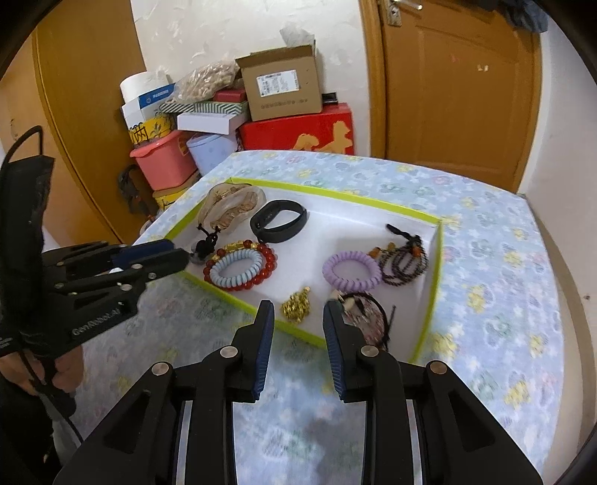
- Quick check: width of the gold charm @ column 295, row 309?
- The gold charm @ column 295, row 309: about 2.5cm.
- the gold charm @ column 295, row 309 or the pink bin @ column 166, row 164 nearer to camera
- The gold charm, by the look of it.
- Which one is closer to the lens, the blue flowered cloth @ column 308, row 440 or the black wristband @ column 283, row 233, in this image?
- Going with the blue flowered cloth.
